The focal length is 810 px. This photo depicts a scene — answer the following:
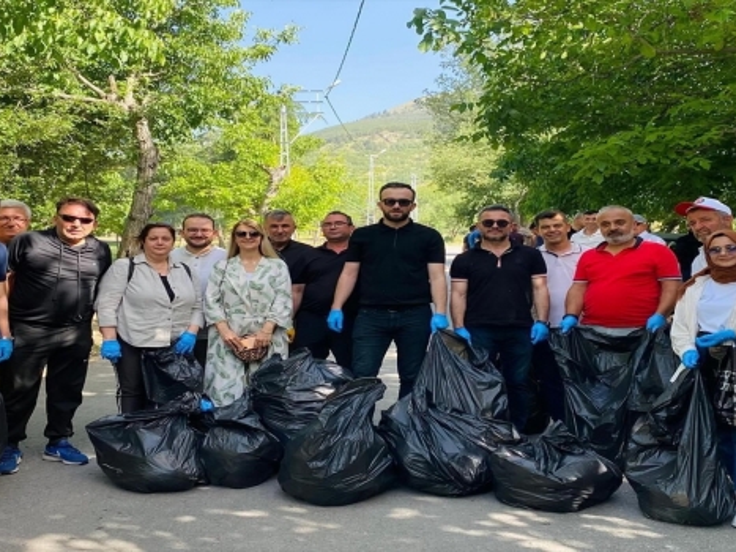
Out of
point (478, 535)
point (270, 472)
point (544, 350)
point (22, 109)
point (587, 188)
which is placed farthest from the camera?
point (22, 109)

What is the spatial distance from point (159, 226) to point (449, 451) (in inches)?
85.0

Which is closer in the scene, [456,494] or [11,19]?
[456,494]

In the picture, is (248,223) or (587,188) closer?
(248,223)

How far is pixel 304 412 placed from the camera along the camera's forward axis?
4.39 meters

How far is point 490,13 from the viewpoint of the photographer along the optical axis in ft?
21.1

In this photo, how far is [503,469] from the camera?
3950 millimetres

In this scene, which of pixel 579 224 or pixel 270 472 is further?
pixel 579 224

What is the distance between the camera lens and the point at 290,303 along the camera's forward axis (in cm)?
484

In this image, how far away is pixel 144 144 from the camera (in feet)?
40.6

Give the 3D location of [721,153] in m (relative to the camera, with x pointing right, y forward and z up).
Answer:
(3.22, 7.46, 1.11)

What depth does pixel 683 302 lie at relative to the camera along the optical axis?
4066 mm

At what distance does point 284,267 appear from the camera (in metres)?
4.89

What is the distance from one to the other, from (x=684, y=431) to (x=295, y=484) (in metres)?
1.85

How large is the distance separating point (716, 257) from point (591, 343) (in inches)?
37.8

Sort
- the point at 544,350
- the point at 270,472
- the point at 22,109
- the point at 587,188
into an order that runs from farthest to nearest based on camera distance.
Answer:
the point at 22,109 → the point at 587,188 → the point at 544,350 → the point at 270,472

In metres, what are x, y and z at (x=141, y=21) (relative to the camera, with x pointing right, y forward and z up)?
(-1.90, 6.73, 2.13)

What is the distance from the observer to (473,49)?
20.7 feet

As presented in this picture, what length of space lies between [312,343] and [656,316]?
7.11ft

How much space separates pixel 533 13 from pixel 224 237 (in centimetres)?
3146

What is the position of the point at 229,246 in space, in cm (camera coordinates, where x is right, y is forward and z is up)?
(-86, 498, 18)

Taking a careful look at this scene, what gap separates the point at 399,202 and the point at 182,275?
1.40 metres

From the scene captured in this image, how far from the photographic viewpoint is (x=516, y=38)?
6.60m
